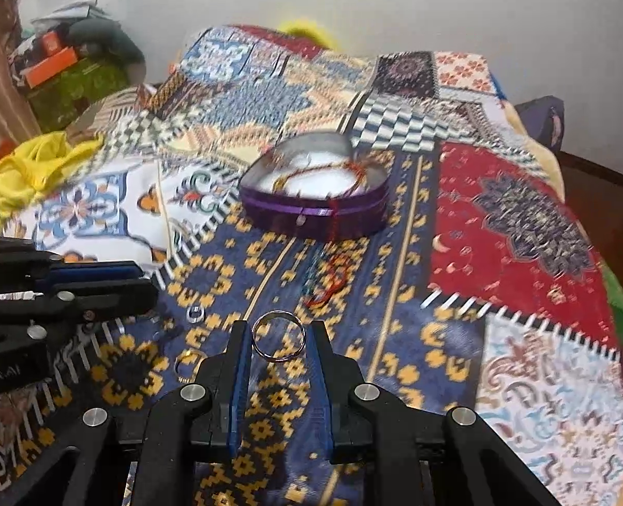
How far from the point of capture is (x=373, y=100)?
34.0 centimetres

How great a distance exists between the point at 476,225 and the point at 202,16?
61.69 inches

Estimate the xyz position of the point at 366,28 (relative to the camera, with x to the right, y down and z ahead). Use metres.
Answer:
(0.260, -0.940, 1.095)

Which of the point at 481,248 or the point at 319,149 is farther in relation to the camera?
the point at 319,149

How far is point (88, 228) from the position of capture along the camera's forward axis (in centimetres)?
18.3

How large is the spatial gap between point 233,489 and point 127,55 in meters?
1.875

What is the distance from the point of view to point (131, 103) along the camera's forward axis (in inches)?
34.06

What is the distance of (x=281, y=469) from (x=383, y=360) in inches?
2.62

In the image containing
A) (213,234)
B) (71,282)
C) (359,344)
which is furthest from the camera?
(213,234)

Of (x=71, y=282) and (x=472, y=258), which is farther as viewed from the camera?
(x=472, y=258)

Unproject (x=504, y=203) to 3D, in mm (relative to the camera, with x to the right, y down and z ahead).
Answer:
(153, -38, 216)

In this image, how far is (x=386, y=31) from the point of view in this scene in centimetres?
108.7

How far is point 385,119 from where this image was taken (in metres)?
0.312

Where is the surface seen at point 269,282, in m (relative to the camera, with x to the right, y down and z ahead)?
(-0.024, 0.017, 0.181)

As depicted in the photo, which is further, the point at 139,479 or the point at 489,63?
the point at 489,63

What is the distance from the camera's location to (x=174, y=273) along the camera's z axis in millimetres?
189

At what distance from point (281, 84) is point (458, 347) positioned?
1.177 feet

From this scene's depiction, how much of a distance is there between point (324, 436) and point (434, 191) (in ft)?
0.676

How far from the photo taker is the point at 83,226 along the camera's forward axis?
0.184 metres

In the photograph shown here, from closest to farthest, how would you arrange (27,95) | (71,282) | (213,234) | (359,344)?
1. (71,282)
2. (359,344)
3. (213,234)
4. (27,95)

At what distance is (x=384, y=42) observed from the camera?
112.7 centimetres

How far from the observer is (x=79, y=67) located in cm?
105.7

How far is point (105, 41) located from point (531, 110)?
2007 millimetres
